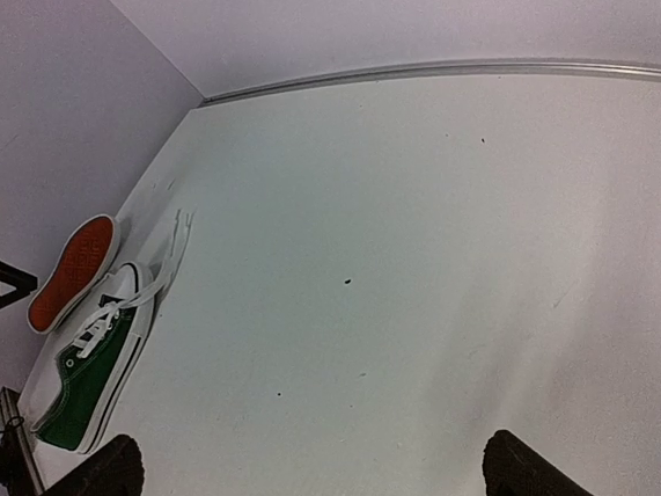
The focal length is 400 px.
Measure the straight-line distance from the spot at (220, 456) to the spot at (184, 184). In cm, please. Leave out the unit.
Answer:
42.2
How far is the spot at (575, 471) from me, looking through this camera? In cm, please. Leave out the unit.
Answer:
17.4
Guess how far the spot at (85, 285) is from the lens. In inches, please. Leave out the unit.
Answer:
22.3
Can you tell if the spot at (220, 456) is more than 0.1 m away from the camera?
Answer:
yes
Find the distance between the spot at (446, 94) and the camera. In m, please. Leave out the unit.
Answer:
0.392
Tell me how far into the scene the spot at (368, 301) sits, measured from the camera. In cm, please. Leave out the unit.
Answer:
31.0
